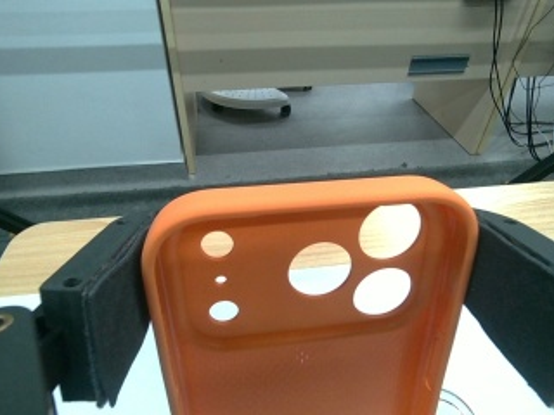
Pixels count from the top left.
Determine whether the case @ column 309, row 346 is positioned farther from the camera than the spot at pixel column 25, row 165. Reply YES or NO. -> NO.
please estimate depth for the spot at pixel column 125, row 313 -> Approximately 7.3 cm.
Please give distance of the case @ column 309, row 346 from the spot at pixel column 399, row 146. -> Approximately 168.9 cm.
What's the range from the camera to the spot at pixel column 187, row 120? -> Approximately 134.7 cm.
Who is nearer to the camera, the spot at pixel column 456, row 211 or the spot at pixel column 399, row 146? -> The spot at pixel column 456, row 211.
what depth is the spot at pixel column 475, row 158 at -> Approximately 160.2 cm.
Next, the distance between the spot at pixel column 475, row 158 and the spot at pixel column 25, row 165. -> Approximately 176.1 cm.
